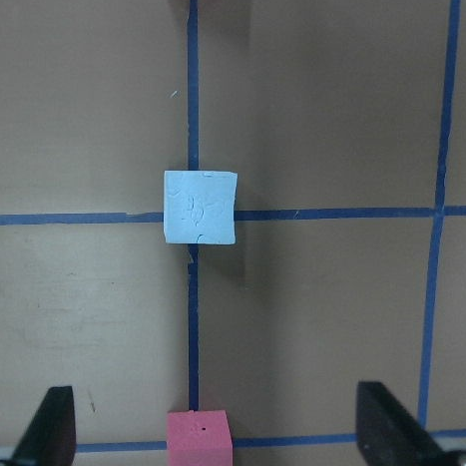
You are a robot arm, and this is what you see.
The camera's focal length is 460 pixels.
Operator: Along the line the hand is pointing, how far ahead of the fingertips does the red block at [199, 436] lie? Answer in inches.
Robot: 10.2
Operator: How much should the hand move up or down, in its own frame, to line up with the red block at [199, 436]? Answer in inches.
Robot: down 6.6
